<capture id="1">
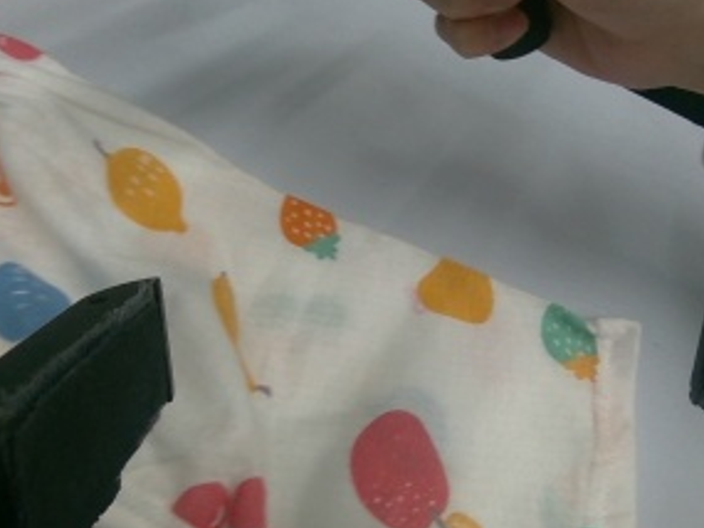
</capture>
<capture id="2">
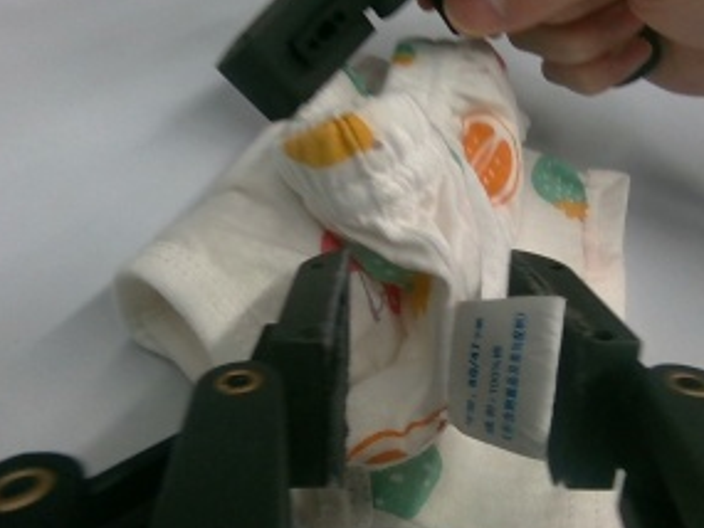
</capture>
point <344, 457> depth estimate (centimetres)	8.2
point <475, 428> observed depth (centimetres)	8.4
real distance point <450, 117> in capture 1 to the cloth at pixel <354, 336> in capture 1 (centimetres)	15.0
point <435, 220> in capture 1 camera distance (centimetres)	23.4
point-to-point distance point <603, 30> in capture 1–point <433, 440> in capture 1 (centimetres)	15.2
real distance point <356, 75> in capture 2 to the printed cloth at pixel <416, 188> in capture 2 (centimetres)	9.1
